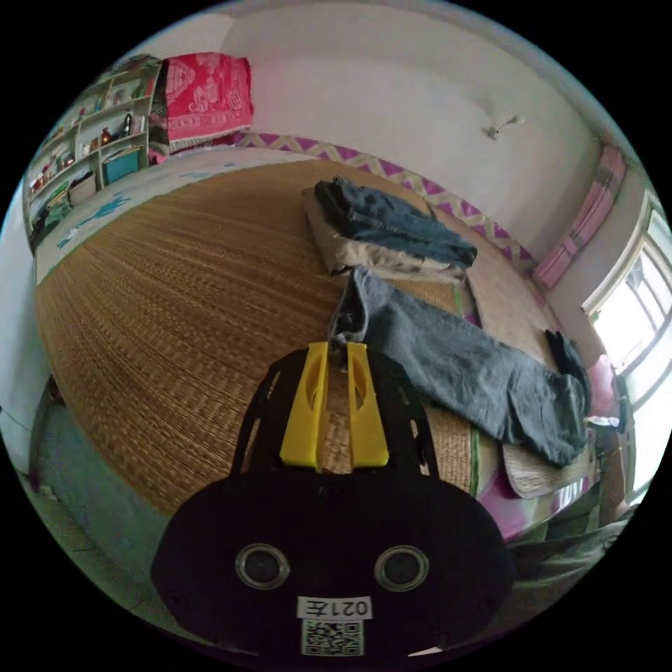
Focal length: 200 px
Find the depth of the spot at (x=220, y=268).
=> 0.259m
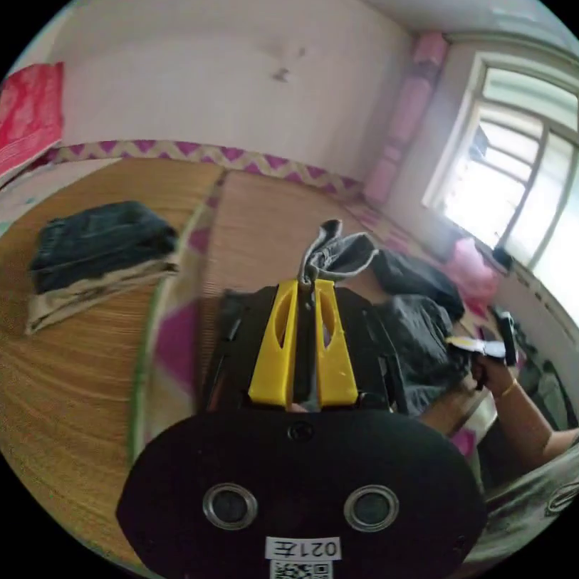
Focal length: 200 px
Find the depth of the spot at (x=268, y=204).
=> 1.015m
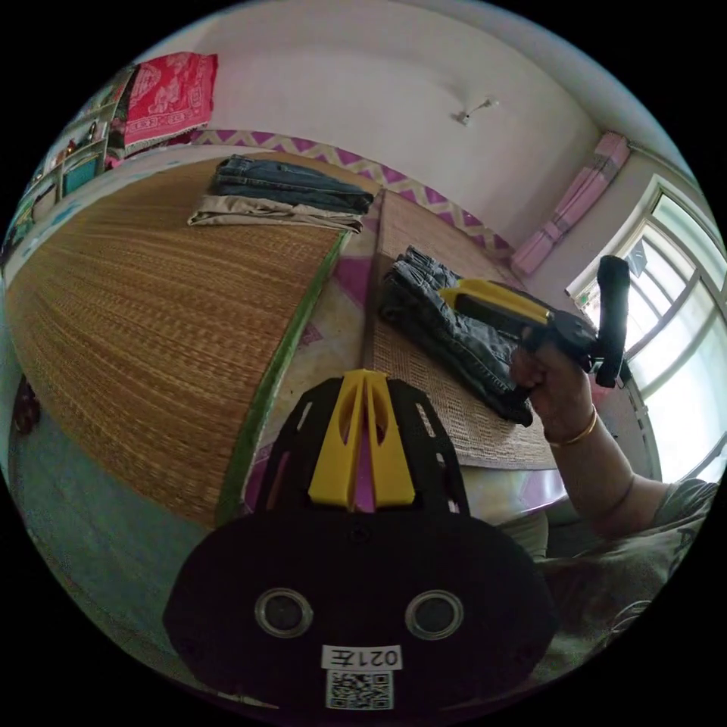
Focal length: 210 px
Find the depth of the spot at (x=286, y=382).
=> 0.230m
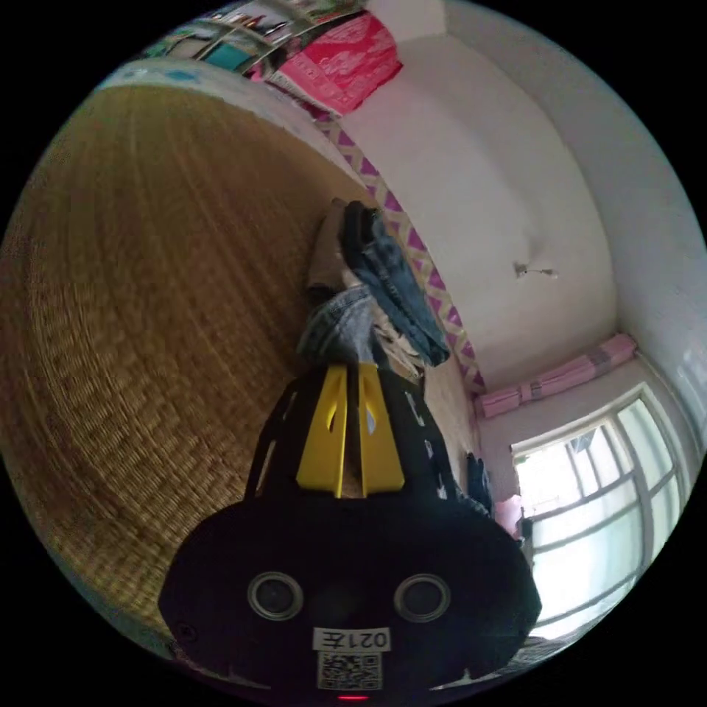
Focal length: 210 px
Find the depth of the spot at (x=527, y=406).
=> 1.645m
